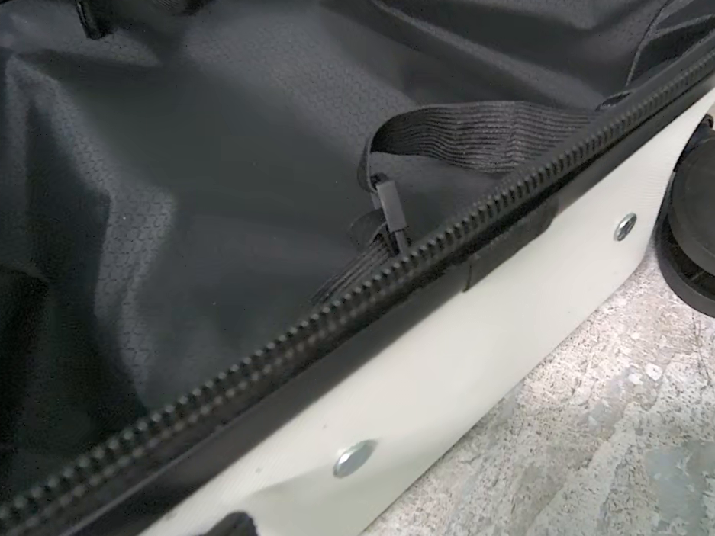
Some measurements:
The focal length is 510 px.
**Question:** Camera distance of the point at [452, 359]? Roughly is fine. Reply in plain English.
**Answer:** Seen from the camera, the point at [452, 359] lies at a depth of 14 cm.

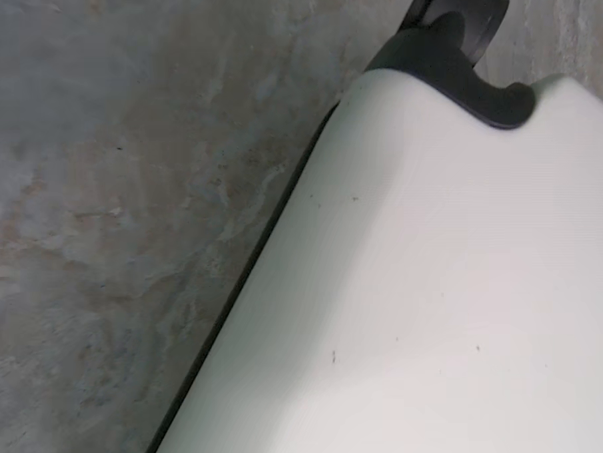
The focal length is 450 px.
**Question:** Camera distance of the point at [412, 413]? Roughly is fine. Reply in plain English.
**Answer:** Seen from the camera, the point at [412, 413] lies at a depth of 15 cm.

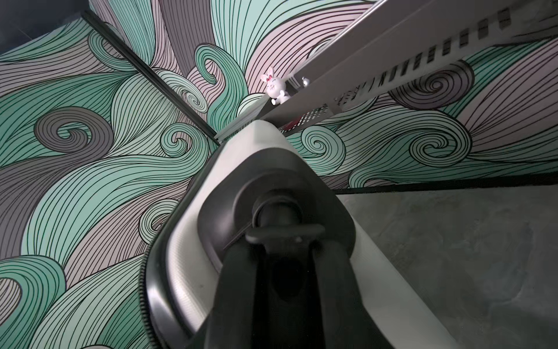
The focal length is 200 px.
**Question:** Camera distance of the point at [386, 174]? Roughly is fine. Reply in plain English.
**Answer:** Seen from the camera, the point at [386, 174] lies at a depth of 54 cm.

